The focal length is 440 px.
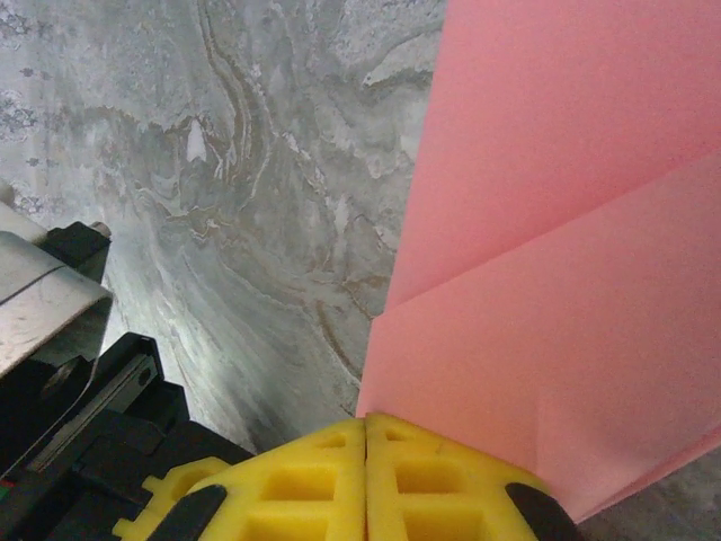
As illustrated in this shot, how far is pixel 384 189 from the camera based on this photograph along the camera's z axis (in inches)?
4.07

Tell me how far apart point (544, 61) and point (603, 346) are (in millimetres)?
44

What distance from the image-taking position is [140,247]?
0.867 ft

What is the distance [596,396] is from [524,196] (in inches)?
1.26

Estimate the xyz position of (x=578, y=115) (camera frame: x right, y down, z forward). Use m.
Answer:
(0.032, -0.023, 0.064)

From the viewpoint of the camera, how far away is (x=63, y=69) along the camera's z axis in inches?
16.91

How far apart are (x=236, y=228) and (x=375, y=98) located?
0.083 meters

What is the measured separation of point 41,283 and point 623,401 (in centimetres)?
9.5

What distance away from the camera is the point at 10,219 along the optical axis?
86mm

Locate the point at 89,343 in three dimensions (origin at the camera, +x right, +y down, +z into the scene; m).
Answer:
(-0.058, 0.015, 0.093)

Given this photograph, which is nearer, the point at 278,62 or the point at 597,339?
the point at 597,339

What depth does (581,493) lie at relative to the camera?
0.221 ft

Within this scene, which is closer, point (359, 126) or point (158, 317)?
point (359, 126)

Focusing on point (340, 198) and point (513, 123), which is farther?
point (340, 198)

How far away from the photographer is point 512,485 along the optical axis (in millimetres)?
63

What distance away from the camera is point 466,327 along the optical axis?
7.6cm

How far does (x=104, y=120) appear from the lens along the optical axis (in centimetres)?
31.4
